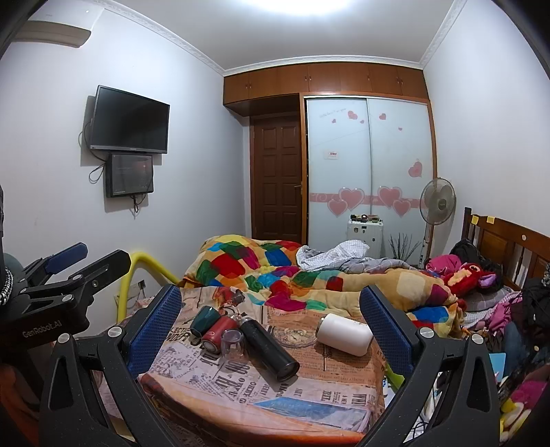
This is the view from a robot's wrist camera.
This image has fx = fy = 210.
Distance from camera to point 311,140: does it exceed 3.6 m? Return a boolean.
False
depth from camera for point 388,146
~1.91 m.
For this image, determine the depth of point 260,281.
~1.07 m.
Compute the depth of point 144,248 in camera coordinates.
~1.45 m.
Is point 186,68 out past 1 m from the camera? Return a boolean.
True
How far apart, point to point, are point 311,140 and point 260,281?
~1.76 m.
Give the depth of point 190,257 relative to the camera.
~2.03 m.
